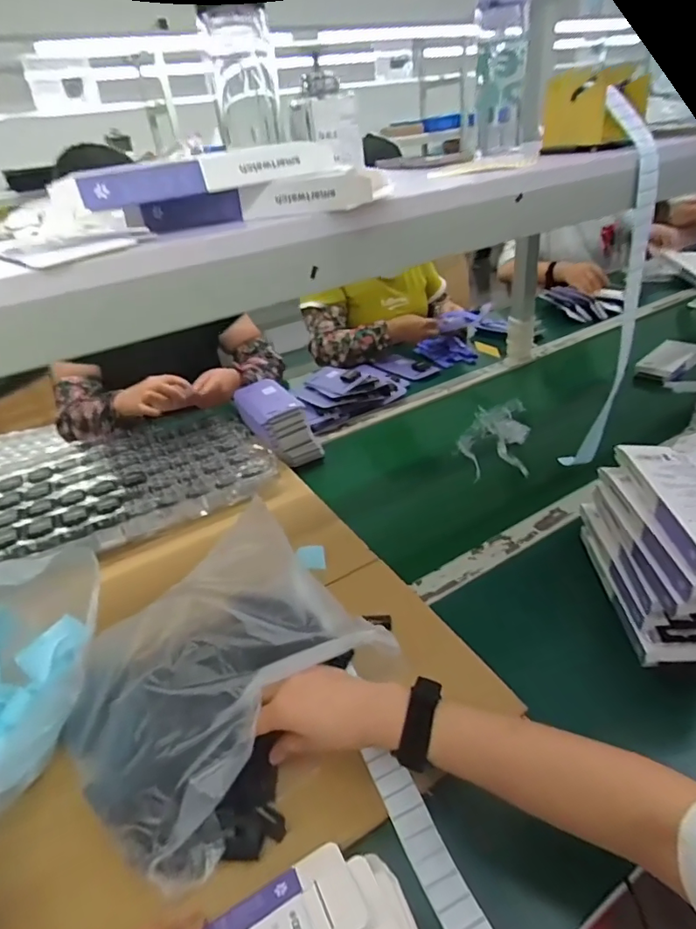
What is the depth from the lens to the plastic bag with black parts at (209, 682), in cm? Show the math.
Opposite edges: (95, 813), (326, 589)
True size parallel to the image plane: about 31.9 cm
Size in pixels = sqrt((326 - 95)^2 + (813 - 589)^2) = 322 px
Focal length: about 510 px
Distance from the camera = focal length * true size / size in pixels = 510 * 31.9 / 322 = 50.5 cm
